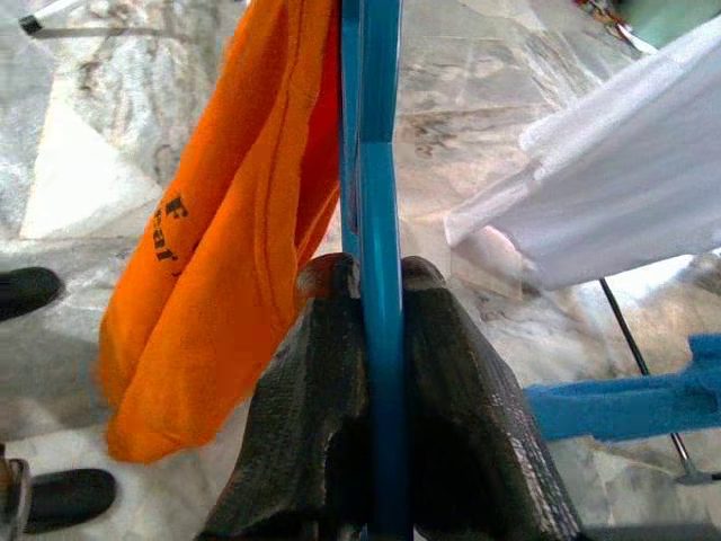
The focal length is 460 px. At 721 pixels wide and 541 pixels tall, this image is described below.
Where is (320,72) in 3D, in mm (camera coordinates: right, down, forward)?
(-13, -61, 144)

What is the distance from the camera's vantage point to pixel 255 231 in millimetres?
184

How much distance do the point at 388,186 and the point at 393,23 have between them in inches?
1.04

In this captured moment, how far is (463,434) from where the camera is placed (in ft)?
0.18

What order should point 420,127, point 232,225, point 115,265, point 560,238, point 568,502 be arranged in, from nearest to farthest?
point 568,502
point 232,225
point 115,265
point 560,238
point 420,127

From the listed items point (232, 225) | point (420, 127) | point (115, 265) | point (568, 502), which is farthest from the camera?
point (420, 127)

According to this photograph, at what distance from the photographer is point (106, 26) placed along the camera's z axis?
0.94 m

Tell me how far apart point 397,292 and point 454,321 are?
10 millimetres

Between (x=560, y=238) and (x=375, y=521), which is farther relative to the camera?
(x=560, y=238)

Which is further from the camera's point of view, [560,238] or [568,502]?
[560,238]

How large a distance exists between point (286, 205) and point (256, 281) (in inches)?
1.70

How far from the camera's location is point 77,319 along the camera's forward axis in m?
0.68

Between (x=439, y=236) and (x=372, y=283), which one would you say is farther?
(x=439, y=236)

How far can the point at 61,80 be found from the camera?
0.85 metres

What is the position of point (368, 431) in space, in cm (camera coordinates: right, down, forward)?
(0.1, 2.2, 6.1)

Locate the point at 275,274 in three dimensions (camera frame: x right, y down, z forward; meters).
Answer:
(-0.036, 0.004, 0.192)

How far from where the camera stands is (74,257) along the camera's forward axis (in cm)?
71.7

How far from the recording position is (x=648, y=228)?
2.664 feet

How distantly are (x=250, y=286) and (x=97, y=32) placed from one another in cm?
99.5

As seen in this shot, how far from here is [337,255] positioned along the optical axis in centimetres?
9.0

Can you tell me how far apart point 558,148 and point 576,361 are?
555mm

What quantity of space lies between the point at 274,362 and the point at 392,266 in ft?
0.08

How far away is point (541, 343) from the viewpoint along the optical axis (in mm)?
1014
